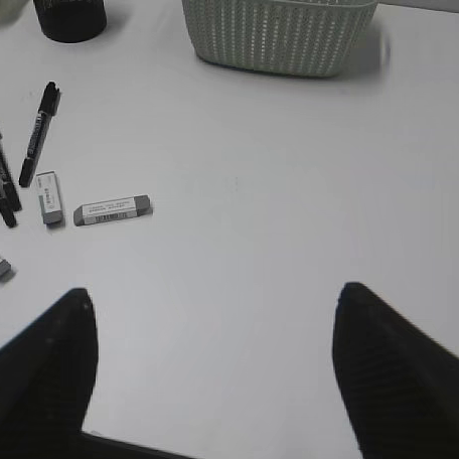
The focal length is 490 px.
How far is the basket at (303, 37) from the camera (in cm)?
50.5
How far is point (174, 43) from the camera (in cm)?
56.5
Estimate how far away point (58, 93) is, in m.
0.507
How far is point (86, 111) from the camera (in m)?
0.491
